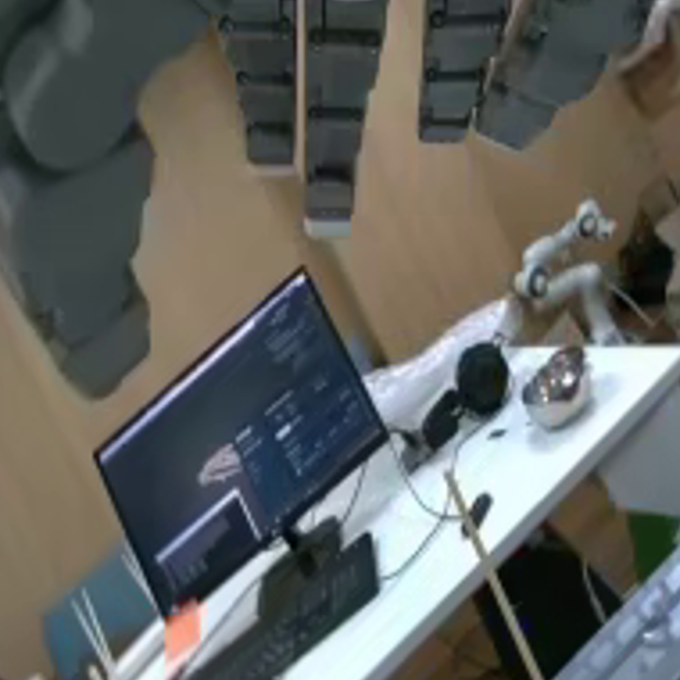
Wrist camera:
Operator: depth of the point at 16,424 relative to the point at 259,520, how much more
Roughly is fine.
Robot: 5 ft.
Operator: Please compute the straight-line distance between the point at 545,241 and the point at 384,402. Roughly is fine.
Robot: 6 ft.
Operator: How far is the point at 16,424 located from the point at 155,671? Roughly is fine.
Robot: 6 ft.
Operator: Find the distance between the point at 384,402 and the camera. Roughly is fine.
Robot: 3 ft.
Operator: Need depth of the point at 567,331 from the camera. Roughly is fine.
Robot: 7 ft.
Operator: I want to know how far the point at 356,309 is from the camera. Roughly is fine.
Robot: 9 ft.
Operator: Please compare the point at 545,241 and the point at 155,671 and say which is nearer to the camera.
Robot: The point at 155,671.
